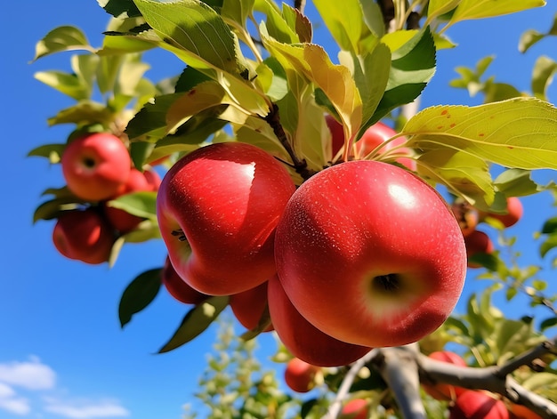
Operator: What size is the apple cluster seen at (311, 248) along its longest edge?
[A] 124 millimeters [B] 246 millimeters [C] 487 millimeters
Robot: A
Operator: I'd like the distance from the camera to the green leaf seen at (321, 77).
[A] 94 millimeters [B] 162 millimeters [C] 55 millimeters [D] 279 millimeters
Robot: D
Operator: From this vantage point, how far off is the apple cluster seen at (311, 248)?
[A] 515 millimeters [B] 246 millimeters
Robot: B
